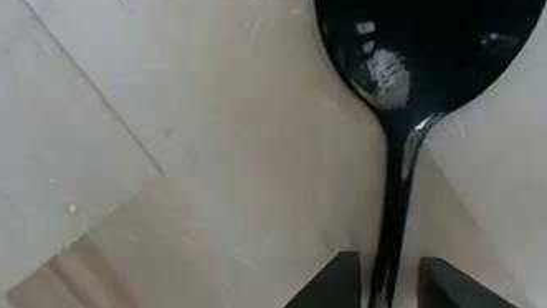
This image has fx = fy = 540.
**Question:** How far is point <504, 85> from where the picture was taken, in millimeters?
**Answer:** 97 mm

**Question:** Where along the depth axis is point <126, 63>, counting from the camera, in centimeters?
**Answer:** 10.3 cm

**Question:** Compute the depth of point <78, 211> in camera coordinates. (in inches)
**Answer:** 4.3 in

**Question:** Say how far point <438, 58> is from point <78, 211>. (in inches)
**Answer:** 2.9 in

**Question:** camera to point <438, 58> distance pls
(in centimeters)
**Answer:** 9.4 cm

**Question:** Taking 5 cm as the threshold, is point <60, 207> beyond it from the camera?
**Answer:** Yes

